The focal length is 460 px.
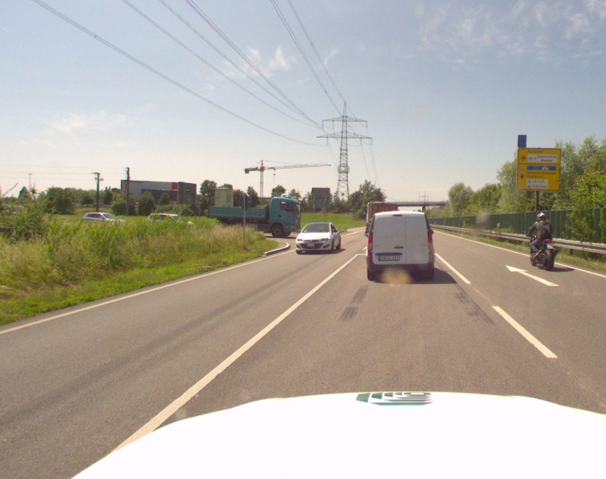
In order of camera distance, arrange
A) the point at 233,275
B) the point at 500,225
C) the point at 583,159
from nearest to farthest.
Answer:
the point at 233,275 → the point at 583,159 → the point at 500,225

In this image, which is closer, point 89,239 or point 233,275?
point 233,275

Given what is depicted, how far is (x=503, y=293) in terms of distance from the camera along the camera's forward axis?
8.80 m

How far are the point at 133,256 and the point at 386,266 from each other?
895cm

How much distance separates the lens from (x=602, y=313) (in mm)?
6647

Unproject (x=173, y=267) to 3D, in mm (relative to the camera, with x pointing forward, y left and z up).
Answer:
(15548, 3903, -854)

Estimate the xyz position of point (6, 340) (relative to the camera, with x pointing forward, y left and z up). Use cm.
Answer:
(697, 379, -130)

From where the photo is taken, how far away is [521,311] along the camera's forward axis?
7104 millimetres

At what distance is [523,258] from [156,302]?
42.8 ft

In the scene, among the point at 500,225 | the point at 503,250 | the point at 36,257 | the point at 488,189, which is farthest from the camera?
the point at 488,189

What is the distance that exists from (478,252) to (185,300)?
591 inches

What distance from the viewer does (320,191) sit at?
58.0 m

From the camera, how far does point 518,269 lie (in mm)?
12891

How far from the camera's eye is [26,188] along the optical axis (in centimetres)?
2637

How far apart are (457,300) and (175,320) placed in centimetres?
482

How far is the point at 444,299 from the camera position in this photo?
8466mm

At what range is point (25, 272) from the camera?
12.1 m

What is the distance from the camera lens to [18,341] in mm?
6796

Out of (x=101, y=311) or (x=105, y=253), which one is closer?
(x=101, y=311)

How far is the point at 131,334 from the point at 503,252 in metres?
17.5

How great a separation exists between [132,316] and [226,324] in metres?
1.99

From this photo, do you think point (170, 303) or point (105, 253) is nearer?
point (170, 303)

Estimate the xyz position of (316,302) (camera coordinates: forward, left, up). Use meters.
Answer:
(8.77, -0.31, -1.17)
